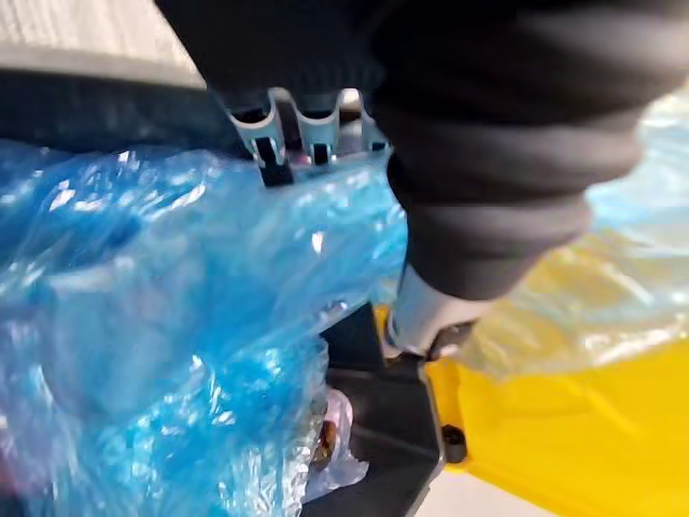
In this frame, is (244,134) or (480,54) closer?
(480,54)

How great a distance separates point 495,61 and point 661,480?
33.5 centimetres

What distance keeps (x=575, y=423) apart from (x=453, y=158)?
0.995ft

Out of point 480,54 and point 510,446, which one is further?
point 510,446

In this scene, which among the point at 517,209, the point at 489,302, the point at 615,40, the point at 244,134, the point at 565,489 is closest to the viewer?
the point at 615,40

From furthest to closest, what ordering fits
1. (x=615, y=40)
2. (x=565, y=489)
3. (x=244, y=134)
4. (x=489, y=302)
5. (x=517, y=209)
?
(x=565, y=489) > (x=244, y=134) > (x=489, y=302) > (x=517, y=209) > (x=615, y=40)

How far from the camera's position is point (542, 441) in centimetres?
28.4

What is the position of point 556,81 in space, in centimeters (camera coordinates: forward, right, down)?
(4.2, 2.6, -2.4)

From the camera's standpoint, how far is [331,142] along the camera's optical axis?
0.143m

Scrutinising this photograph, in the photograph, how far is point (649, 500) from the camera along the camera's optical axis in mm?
242

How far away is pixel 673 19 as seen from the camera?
36mm

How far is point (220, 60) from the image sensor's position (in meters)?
0.063

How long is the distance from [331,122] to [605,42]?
4.33 inches

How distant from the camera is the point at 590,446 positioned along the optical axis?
262 millimetres

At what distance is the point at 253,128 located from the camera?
0.412 ft

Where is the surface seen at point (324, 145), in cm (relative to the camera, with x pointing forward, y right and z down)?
(14.6, -1.3, -5.4)

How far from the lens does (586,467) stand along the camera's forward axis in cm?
26.7

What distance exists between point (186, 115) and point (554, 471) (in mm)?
374

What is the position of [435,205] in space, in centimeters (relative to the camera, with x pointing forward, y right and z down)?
(6.2, 1.5, -1.2)

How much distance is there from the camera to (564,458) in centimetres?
27.6

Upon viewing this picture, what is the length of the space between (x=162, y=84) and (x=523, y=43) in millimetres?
136

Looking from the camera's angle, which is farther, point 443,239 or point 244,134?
point 244,134

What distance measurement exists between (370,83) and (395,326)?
0.261 feet
